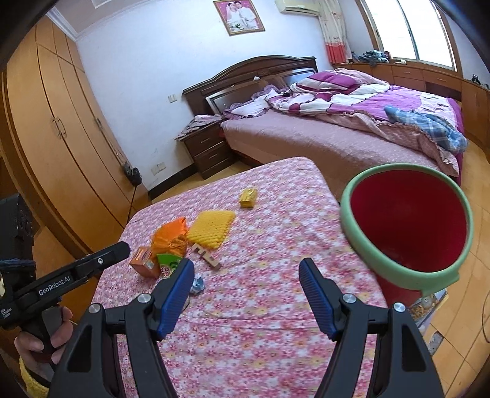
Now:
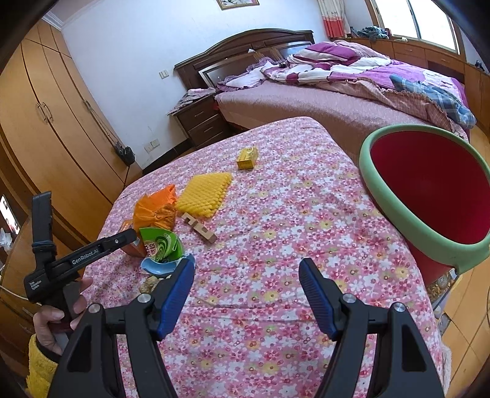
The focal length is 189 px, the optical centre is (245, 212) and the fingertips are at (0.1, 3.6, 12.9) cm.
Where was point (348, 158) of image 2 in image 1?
[333, 200]
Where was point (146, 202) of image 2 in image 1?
[162, 232]
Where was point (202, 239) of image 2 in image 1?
[210, 266]
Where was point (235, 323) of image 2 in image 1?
[233, 330]
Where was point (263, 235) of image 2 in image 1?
[258, 265]
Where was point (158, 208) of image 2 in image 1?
[172, 238]
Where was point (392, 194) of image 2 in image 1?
[362, 234]
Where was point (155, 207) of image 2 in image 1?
[170, 237]
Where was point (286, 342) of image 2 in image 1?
[271, 344]
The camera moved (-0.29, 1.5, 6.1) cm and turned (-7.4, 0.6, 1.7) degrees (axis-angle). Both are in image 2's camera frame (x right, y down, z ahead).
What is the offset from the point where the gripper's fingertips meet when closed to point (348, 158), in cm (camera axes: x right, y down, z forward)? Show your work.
In image 1: (333, 200)
Lens distortion: too large to triangulate
Depth ≈ 24.6 cm
Right of the camera ≈ 15.5 cm
Down from the camera ≈ -8.2 cm
From the fingertips = (right, down, depth) − fingertips = (15.5, -8.2, 24.6) − (0.1, 3.6, 12.9) = (15.4, -11.8, 11.7) cm
Would the fingertips close on that exact spot? no
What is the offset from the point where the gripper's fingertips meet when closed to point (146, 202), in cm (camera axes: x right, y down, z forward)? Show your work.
In image 1: (162, 232)
Lens distortion: too large to triangulate
Depth ≈ 25.0 cm
Right of the camera ≈ -14.6 cm
Down from the camera ≈ -1.6 cm
From the fingertips = (right, down, depth) − fingertips = (-14.6, -1.6, 25.0) − (0.1, 3.6, 12.9) = (-14.7, -5.2, 12.1) cm
Would the fingertips close on that exact spot? no
